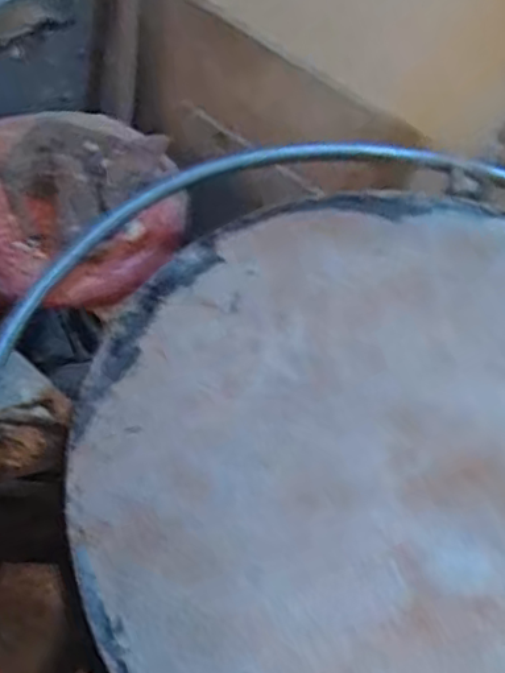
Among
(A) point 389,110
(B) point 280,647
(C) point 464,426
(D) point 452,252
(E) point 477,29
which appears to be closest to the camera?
(B) point 280,647

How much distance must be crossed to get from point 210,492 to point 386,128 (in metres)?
0.740

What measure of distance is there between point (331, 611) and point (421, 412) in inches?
7.39

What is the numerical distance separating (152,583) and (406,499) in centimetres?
21.2

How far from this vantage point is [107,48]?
1.250m

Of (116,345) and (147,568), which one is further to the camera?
(116,345)

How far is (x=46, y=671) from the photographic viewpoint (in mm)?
1162

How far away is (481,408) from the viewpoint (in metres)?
0.647

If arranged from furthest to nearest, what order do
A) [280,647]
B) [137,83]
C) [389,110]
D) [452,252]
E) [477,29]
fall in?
[137,83], [389,110], [477,29], [452,252], [280,647]

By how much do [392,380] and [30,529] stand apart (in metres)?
0.965

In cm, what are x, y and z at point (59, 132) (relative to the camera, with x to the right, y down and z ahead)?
(-25.8, -27.1, 100.8)

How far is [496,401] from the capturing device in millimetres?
652

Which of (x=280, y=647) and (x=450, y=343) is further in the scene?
(x=450, y=343)

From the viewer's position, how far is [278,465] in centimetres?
60.1

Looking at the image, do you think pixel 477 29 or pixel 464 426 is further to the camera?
pixel 477 29

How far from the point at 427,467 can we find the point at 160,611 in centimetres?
24.3

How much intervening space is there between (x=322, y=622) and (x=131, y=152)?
0.665 meters

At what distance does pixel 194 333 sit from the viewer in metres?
0.665

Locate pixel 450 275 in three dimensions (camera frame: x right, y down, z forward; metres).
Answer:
(0.189, -0.057, 0.739)

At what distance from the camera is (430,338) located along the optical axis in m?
0.684

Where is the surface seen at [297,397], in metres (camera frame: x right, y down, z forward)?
(0.038, 0.053, 0.637)

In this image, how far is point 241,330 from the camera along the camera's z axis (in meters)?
0.673

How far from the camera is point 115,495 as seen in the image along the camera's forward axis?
1.849ft
